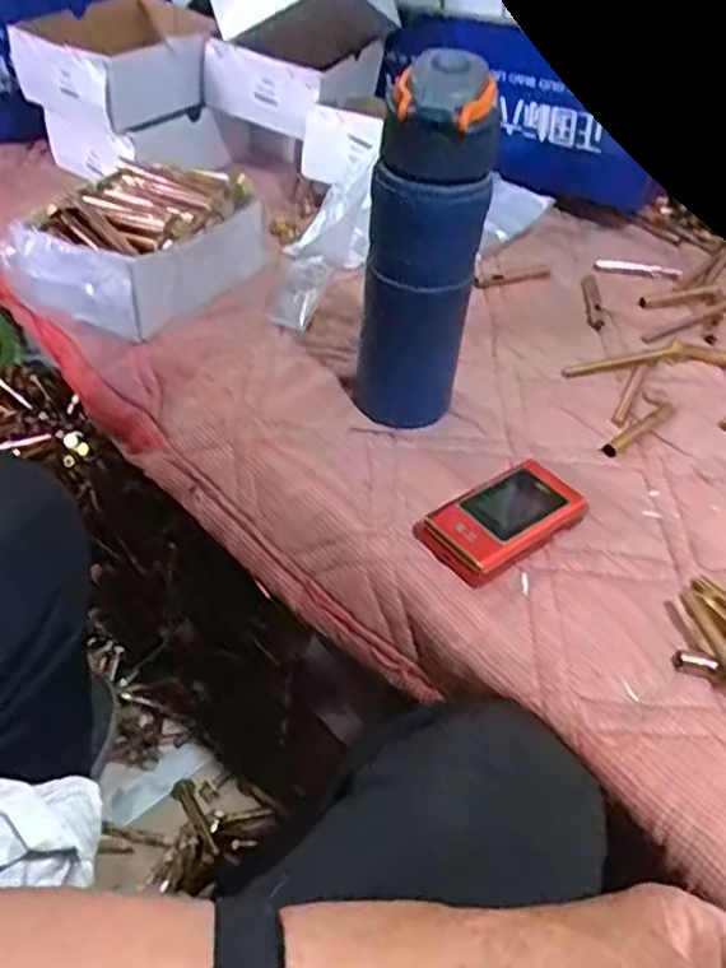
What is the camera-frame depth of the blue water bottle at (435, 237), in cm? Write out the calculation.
Edge pixels: (447, 49), (404, 428)
Actual size across the line of sight ~ 26.1 cm
Size in pixels = sqrt((447 - 404)**2 + (428 - 49)**2) = 381 px
Focal length ~ 770 px
Distance = focal length * actual size / size in pixels = 770 * 26.1 / 381 = 52.7 cm
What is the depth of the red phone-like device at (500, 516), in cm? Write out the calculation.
Edge pixels: (439, 561), (561, 479)
Actual size across the line of sight ~ 9.5 cm
Size in pixels = sqrt((561 - 439)**2 + (561 - 479)**2) = 147 px
Distance = focal length * actual size / size in pixels = 770 * 9.5 / 147 = 49.8 cm
